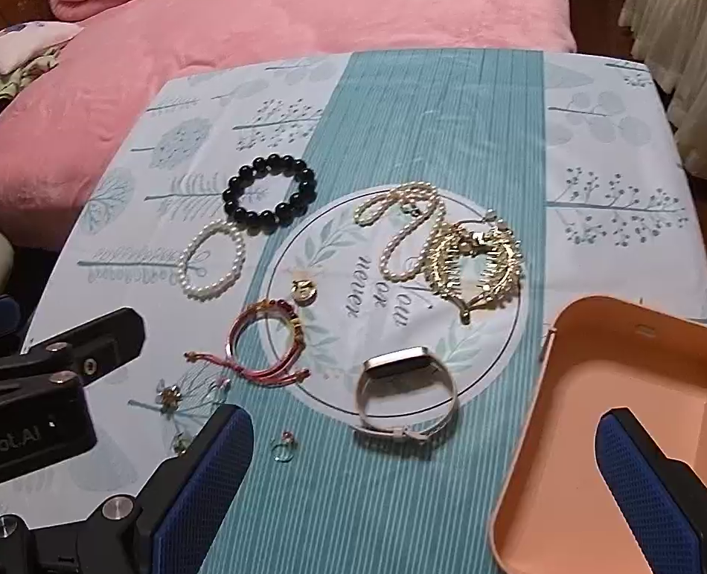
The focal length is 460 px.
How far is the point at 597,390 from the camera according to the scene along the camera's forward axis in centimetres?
26.4

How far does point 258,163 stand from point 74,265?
245 millimetres

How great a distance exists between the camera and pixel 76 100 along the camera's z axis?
98.1cm

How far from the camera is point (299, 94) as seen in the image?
0.496m

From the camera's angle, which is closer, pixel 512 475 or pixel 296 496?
pixel 512 475

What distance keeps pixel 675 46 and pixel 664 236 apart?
1249 mm

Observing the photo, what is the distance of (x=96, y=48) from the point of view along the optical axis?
1163 millimetres

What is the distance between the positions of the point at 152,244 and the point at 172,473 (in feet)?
1.272

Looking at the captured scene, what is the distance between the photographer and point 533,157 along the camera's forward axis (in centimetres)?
37.5

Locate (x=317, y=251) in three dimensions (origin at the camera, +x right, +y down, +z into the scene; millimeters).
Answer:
(-30, -29, 374)

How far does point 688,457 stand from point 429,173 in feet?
1.013

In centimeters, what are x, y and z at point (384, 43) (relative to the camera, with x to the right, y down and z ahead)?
(4.2, -43.3, 73.0)

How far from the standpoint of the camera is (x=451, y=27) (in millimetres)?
719

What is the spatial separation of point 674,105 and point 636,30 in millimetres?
543

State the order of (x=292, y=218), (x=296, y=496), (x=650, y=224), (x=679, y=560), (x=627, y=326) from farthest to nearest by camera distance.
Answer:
(x=292, y=218) → (x=650, y=224) → (x=296, y=496) → (x=627, y=326) → (x=679, y=560)

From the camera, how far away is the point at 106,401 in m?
0.353

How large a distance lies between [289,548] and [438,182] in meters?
0.310

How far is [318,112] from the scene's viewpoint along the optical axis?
1.538ft

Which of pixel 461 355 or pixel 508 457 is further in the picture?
pixel 461 355

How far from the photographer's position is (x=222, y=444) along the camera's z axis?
10.1cm

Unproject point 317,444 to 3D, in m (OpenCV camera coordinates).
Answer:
(-0.026, 0.105, 0.296)

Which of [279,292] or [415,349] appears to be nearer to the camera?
[415,349]

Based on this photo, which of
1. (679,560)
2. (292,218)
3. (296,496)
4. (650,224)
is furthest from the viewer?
(292,218)
